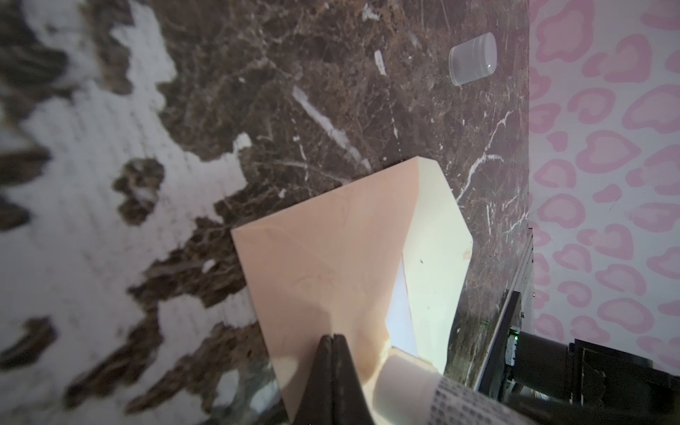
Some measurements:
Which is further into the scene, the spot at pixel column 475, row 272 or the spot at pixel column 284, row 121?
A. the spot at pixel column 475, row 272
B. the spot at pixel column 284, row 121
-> A
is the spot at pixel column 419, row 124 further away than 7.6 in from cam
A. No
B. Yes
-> A
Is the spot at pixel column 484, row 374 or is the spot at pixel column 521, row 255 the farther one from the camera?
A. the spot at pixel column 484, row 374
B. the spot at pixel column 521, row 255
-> B
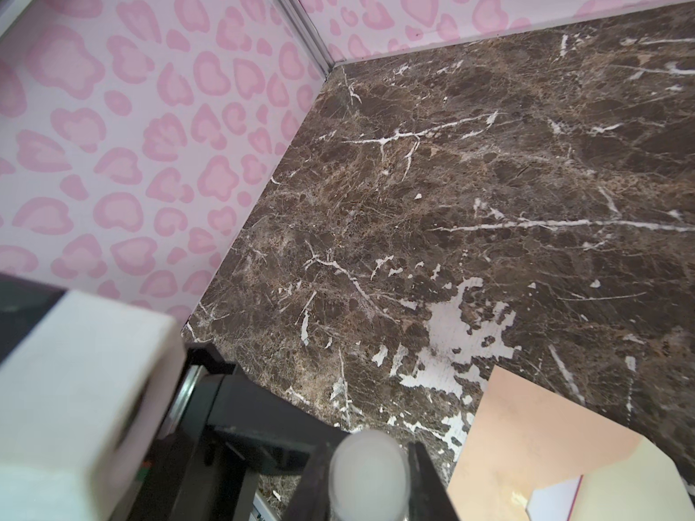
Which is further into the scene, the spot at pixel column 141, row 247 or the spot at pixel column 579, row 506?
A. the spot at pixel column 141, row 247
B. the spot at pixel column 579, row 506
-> A
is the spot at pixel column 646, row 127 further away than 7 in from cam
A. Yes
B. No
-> A
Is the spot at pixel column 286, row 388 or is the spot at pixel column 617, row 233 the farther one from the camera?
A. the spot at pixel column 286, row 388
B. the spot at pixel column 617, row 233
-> A
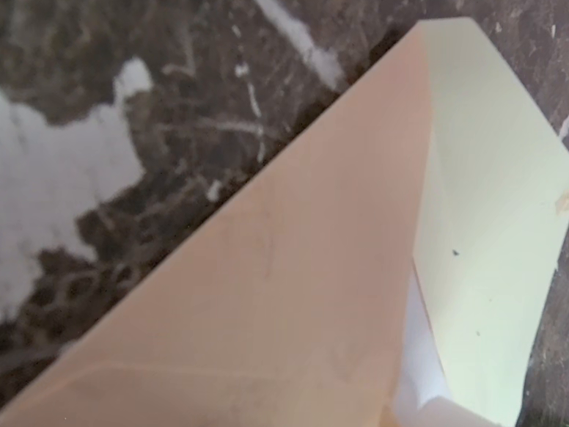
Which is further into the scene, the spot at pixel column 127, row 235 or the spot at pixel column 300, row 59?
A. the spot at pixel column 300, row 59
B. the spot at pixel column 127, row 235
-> A
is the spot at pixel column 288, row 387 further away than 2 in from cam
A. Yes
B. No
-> A
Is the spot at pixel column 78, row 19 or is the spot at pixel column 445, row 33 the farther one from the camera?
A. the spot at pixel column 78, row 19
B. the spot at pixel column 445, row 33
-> B
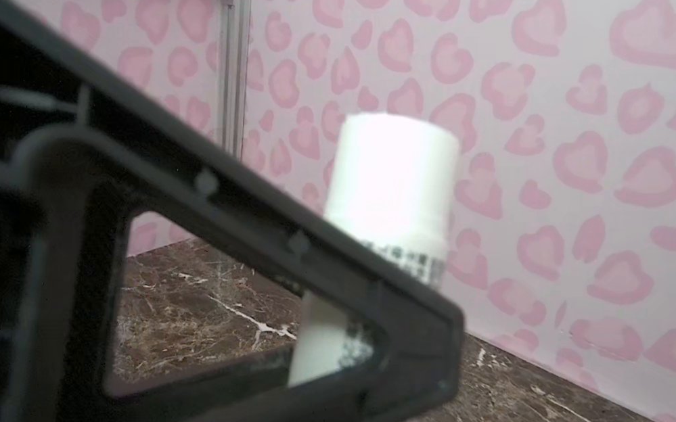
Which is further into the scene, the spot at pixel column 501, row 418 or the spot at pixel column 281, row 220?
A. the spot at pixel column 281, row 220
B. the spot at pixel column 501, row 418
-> B
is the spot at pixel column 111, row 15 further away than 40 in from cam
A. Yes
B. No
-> B
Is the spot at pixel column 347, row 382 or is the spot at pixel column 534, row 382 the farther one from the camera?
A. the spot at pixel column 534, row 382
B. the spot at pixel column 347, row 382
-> A
